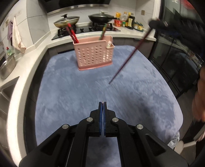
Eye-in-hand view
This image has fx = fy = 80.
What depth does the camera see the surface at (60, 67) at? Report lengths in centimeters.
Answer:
40.2 cm
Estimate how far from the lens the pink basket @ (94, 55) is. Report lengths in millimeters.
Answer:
338 mm
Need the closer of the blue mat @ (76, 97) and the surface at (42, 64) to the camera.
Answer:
The blue mat @ (76, 97)
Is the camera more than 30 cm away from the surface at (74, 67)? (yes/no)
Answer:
Yes
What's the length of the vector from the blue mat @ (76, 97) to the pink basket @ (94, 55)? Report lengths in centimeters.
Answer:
19.8 cm
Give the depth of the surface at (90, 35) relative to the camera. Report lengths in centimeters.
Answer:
61.4 cm
